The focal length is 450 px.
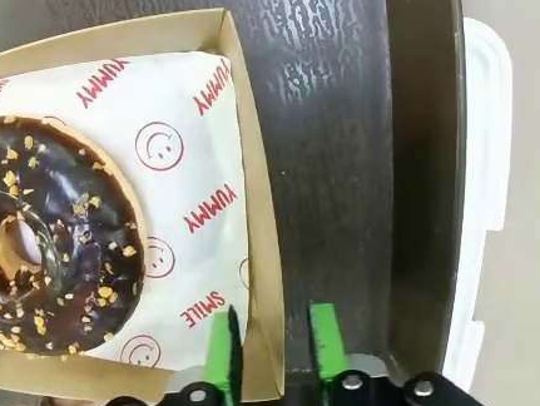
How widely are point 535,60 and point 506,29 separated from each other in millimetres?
40

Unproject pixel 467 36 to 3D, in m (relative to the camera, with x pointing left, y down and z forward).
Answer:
(-0.160, -0.131, 0.324)

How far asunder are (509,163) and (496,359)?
0.736 ft

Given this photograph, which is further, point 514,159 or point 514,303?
point 514,303

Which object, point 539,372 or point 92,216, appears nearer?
point 92,216

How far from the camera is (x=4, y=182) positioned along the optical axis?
137mm

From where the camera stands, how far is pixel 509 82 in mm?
329

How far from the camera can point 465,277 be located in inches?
15.84

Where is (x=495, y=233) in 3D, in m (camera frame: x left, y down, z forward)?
(-0.217, 0.029, 0.399)

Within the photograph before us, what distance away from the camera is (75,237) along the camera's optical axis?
140 mm

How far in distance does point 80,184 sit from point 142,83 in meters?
0.039

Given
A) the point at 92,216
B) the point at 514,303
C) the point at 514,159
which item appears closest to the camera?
the point at 92,216

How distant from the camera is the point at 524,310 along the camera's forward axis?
0.427 metres

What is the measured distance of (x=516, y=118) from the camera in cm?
36.3

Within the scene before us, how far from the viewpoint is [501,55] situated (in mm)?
322

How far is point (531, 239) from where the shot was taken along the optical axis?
0.400 meters

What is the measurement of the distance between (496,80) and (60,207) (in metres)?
0.336
